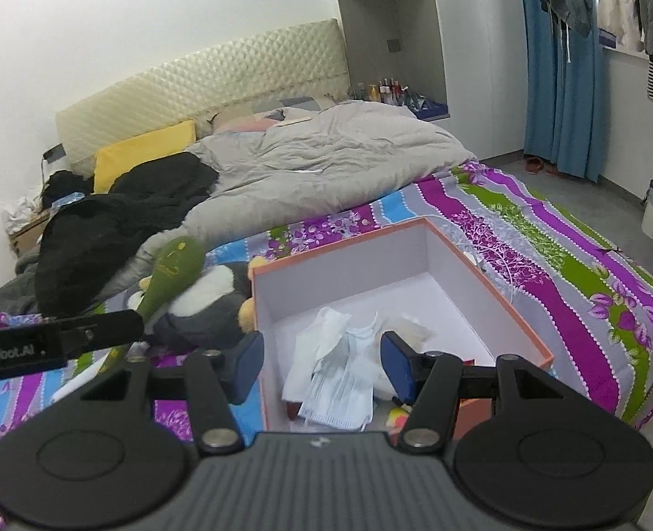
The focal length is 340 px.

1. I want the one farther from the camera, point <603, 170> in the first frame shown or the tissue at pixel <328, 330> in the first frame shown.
point <603, 170> in the first frame shown
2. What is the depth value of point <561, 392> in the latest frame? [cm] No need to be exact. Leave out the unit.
6
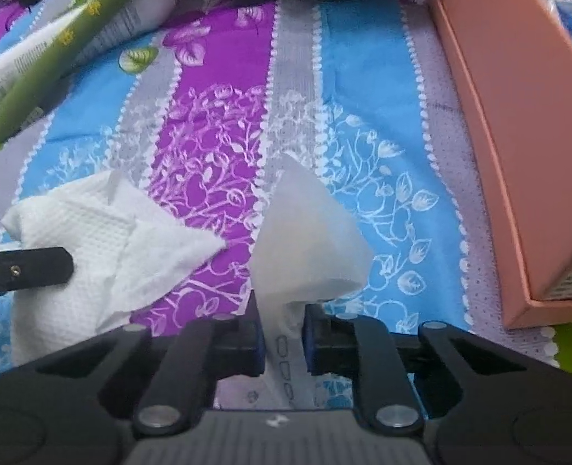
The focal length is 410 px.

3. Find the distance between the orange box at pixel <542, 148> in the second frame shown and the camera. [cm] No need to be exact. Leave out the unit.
14
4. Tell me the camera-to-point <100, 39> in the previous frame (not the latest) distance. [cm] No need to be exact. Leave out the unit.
137
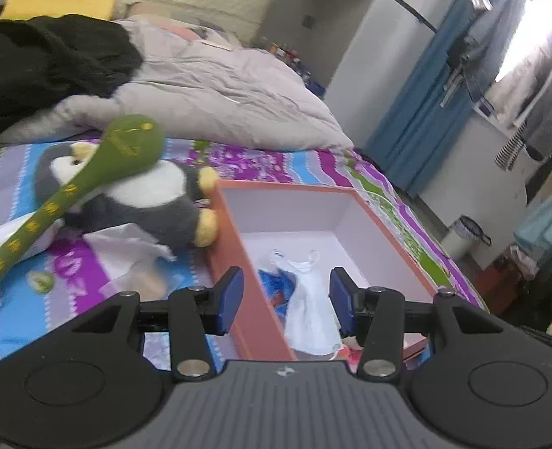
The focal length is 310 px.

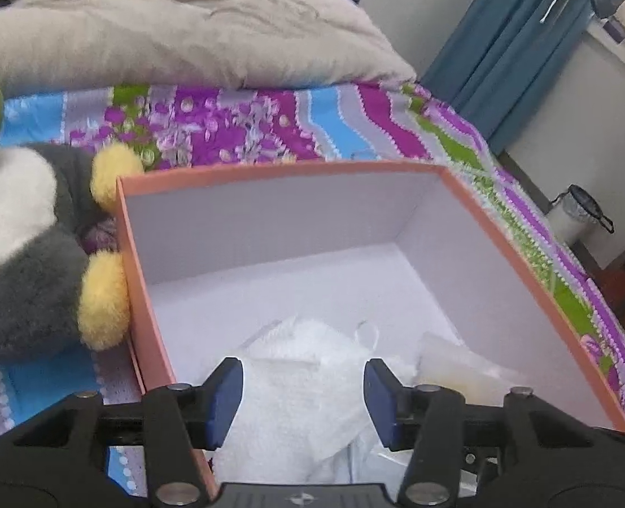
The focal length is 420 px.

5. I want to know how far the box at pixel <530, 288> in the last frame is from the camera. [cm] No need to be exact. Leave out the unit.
34
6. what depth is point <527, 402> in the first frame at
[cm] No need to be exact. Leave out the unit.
6
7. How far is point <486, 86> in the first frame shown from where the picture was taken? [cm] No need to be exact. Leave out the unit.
174
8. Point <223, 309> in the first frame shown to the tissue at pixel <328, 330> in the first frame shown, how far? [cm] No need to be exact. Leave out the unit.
18
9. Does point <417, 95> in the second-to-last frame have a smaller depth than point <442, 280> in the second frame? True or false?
false
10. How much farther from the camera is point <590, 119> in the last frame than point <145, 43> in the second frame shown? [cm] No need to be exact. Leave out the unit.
138
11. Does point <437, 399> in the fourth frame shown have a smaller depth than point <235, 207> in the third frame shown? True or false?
true
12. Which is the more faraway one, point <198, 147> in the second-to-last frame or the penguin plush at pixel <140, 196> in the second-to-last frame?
point <198, 147> in the second-to-last frame
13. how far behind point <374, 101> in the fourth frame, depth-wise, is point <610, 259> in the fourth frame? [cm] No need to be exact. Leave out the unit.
110
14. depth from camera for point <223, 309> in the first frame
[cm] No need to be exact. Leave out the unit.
52
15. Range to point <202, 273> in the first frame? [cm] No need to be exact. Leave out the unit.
58
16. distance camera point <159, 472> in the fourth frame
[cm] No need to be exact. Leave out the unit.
6
